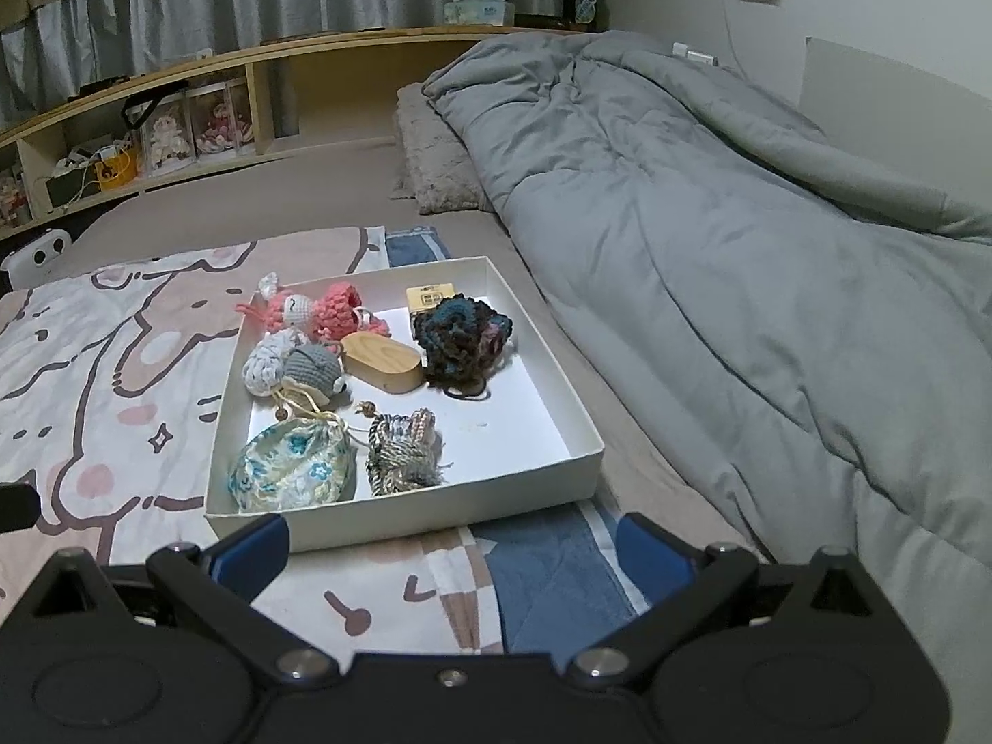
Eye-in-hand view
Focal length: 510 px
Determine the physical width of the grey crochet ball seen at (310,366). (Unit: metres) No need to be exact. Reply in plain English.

To fit around the grey crochet ball seen at (310,366), the fingers should spread 0.05m.

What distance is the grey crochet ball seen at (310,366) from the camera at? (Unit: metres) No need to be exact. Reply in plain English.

Measured from the camera, the grey crochet ball seen at (310,366) is 0.40m away.

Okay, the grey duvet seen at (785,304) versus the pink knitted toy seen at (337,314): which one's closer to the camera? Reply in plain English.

When the grey duvet seen at (785,304) and the pink knitted toy seen at (337,314) are compared by distance to the camera, the closer is the grey duvet.

